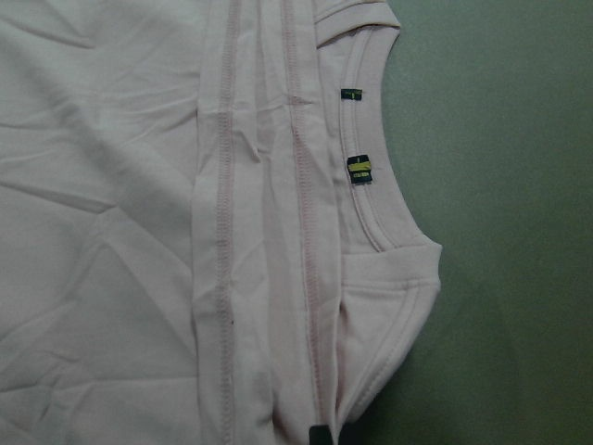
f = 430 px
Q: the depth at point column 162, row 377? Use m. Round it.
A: around 0.20 meters
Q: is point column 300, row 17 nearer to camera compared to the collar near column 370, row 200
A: no
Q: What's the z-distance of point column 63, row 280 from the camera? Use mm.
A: around 222 millimeters
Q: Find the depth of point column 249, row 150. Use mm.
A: around 239 millimeters
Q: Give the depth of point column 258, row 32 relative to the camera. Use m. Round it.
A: around 0.27 meters
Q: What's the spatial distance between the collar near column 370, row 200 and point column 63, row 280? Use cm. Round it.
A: around 17 centimeters
